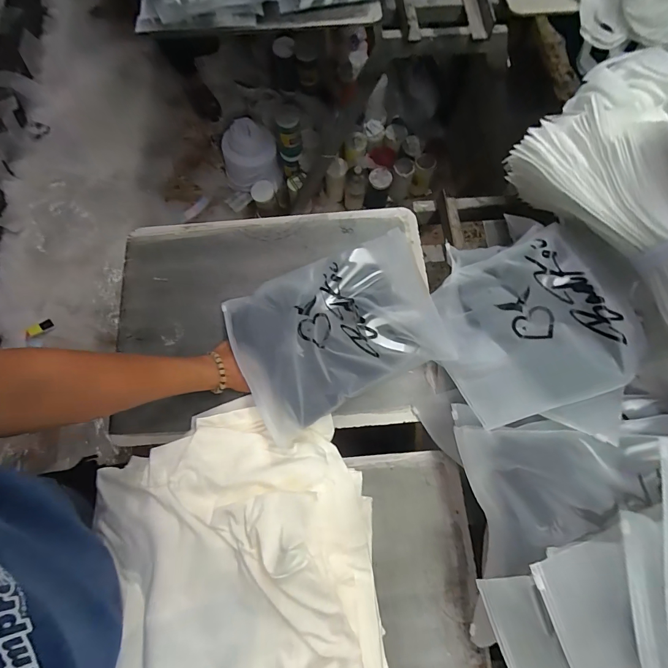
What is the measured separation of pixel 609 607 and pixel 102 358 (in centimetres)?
62.4

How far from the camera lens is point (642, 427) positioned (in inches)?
17.65

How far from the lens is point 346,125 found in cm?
136.0

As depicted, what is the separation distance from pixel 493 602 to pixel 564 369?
296 mm

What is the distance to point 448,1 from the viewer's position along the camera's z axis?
2.792 feet

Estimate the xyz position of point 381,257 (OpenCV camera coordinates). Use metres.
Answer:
(0.087, -0.139, 0.641)

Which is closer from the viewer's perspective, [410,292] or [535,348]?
[535,348]

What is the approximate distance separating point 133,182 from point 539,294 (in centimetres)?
170.2

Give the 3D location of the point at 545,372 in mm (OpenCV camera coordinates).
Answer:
(281, 52, 465)

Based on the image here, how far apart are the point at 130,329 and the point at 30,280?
130.2 centimetres

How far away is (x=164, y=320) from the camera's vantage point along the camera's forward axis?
61.4 centimetres

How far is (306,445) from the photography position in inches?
20.89

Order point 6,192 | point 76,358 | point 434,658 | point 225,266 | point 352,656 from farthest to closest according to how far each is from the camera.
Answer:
point 6,192 > point 225,266 > point 434,658 > point 352,656 > point 76,358

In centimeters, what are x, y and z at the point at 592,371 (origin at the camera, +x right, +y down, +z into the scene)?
(33.5, 4.8, 45.4)

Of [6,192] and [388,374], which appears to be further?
[6,192]

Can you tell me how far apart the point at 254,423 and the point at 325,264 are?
29.8 centimetres

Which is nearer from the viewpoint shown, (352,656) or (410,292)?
(352,656)

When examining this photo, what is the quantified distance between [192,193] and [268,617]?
1.65 m

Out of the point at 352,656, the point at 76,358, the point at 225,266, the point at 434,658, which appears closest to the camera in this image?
the point at 76,358

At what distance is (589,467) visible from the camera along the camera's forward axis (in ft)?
1.37

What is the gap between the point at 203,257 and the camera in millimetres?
674

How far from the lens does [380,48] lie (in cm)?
86.0

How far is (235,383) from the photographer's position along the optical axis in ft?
1.83
